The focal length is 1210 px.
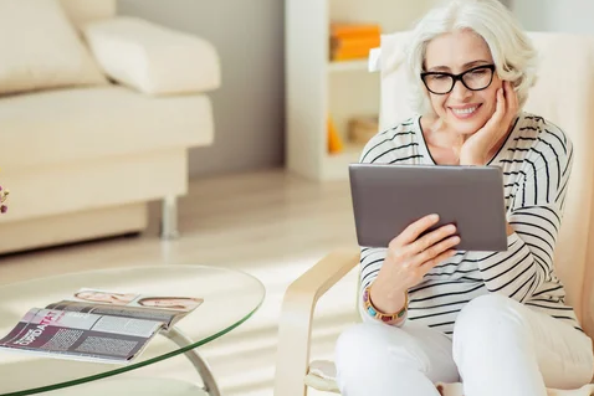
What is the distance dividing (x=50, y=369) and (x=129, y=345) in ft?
0.46

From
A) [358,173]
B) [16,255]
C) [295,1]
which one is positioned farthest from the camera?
[295,1]

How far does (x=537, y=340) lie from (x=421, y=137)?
1.48 feet

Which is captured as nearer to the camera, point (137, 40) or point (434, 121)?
point (434, 121)

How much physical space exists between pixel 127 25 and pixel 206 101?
0.53 meters

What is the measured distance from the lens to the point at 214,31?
5028mm

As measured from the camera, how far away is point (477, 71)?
82.2 inches

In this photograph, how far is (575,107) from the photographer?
7.94 feet

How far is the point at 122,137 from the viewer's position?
12.9ft

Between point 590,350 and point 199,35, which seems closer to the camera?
point 590,350

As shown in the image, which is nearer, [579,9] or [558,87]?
[558,87]

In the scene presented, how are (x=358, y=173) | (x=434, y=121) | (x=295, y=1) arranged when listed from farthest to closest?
1. (x=295, y=1)
2. (x=434, y=121)
3. (x=358, y=173)

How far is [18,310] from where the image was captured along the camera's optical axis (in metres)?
2.27

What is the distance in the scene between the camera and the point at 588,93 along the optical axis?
7.90 ft

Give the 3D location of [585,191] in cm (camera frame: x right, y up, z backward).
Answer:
(57, 1, -240)

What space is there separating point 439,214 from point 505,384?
28 cm

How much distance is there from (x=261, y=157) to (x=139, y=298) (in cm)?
295

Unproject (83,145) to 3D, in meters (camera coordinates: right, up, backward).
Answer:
(-0.68, 0.17, -3.86)

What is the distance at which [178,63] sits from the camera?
400 centimetres

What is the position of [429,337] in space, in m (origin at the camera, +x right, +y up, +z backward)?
(0.23, -0.24, -2.07)

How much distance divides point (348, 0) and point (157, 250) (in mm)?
1690

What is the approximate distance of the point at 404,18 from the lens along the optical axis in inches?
210

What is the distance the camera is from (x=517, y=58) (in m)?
2.09
